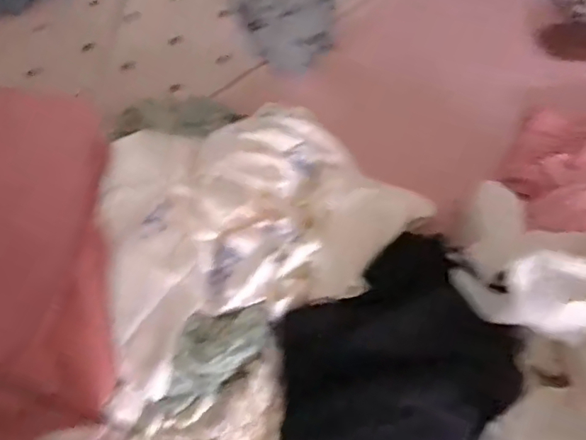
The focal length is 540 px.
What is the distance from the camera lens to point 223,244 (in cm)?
71.1

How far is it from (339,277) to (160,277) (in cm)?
23.9

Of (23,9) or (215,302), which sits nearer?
(215,302)

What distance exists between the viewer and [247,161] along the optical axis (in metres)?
0.76

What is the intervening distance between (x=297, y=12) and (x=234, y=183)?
0.36 metres

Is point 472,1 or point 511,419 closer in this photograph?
point 511,419

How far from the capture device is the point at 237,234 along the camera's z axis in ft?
2.36

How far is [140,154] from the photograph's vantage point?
2.213ft

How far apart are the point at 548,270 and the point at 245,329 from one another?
0.34m

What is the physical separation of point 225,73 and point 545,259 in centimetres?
58.0

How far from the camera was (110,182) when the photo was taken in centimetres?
65.4

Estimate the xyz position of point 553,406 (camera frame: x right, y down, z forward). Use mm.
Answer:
(287, 207, 640)

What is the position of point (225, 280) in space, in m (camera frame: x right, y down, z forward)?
(-0.088, 0.078, 0.695)

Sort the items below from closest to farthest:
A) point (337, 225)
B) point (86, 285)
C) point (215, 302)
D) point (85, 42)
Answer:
point (86, 285)
point (215, 302)
point (337, 225)
point (85, 42)

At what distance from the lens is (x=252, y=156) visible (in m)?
0.77

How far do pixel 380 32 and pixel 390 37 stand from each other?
21 mm

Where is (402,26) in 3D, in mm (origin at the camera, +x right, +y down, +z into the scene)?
(199, -359, 1028)

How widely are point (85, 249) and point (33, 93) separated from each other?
0.32 m

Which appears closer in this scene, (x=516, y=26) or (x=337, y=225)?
(x=337, y=225)

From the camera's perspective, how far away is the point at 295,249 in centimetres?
73.0

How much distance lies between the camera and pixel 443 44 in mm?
1035

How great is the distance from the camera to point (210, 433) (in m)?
0.65

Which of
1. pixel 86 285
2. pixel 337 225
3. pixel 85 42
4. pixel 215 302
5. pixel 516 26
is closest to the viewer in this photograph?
pixel 86 285
